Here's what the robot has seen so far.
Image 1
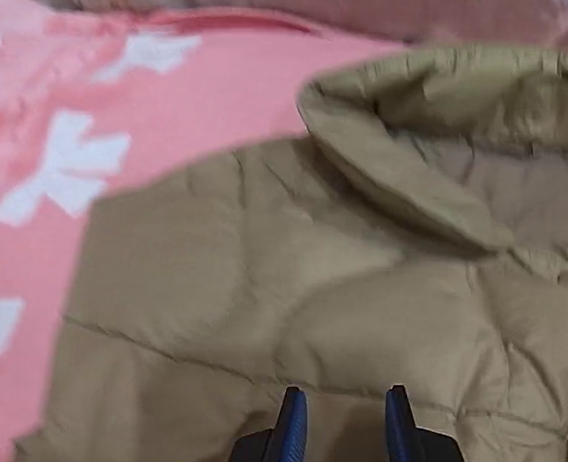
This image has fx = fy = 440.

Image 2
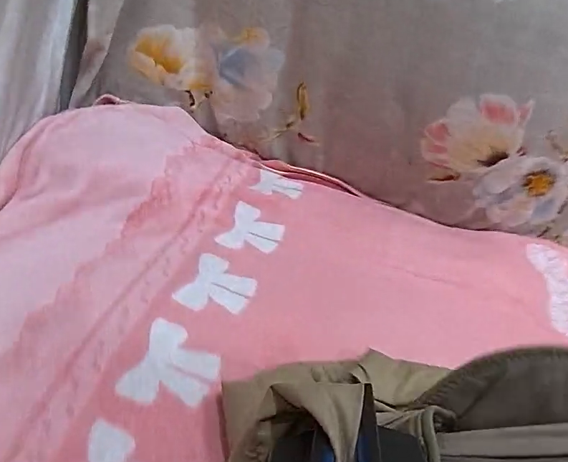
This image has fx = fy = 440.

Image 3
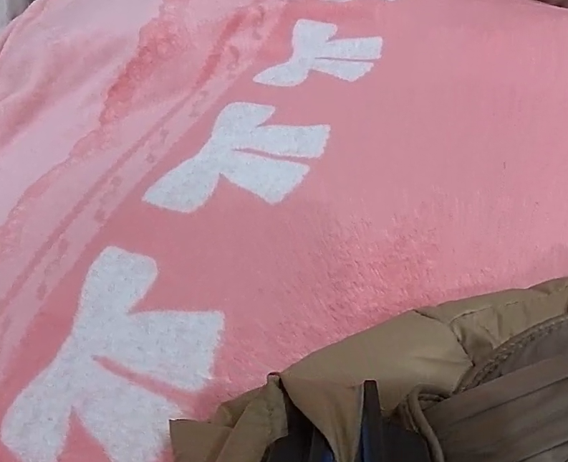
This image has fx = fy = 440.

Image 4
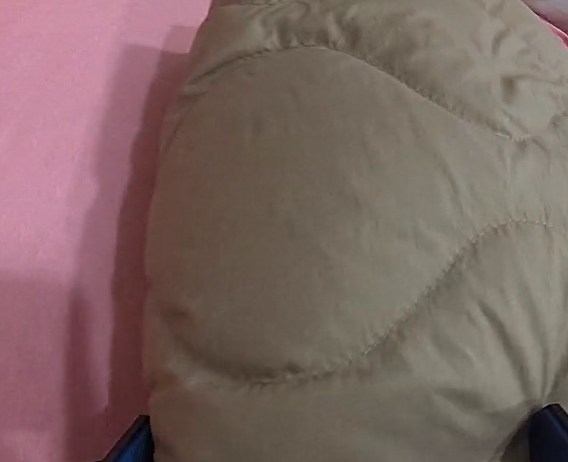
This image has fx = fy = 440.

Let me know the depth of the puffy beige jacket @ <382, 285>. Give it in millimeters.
94 mm

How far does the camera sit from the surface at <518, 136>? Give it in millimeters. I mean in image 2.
692 mm

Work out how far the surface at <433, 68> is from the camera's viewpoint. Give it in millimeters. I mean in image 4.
117 mm

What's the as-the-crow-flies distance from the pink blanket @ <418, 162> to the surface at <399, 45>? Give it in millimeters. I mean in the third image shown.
170 mm

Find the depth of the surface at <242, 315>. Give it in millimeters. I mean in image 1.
188 mm

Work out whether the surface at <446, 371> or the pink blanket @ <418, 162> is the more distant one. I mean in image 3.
the pink blanket @ <418, 162>

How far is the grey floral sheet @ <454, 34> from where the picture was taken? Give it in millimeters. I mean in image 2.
615 mm

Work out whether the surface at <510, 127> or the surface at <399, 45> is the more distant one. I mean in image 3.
the surface at <399, 45>

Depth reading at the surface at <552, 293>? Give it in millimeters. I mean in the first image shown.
155 mm

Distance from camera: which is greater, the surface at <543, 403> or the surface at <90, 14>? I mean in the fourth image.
the surface at <90, 14>

